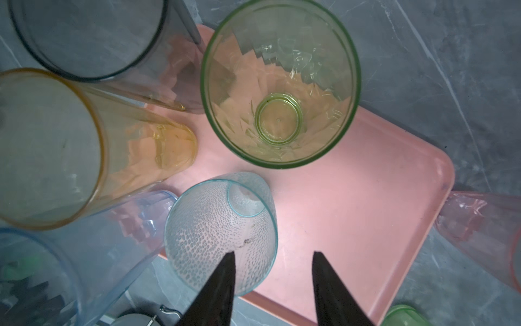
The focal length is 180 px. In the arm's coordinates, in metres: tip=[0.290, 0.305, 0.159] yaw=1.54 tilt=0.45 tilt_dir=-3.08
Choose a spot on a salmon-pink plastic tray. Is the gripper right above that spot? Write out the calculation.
Salmon-pink plastic tray: pixel (359, 204)
Spot straight below the gripper: (273, 199)
Gap right in the image: about 0.110 m
Gap up in the image: about -0.005 m
Image right, in the arm's axes = (cos(yaw), sin(yaw)) = (cos(1.54), sin(1.54)) = (0.031, 1.000)
Image up, in the arm's axes = (-sin(yaw), cos(yaw)) = (-1.000, 0.031)
Move = gap right * image right + gap up * image up = 0.110 * (0.031, 1.000) + (-0.005) * (-1.000, 0.031) = (0.008, 0.110) m
Goal = tip + move = (0.290, 0.305) + (0.008, 0.110) = (0.298, 0.415) m
Length of the move = sqrt(0.008^2 + 0.110^2) = 0.110 m
Lined up (within 0.02 m)? 0.110 >= 0.02, so no
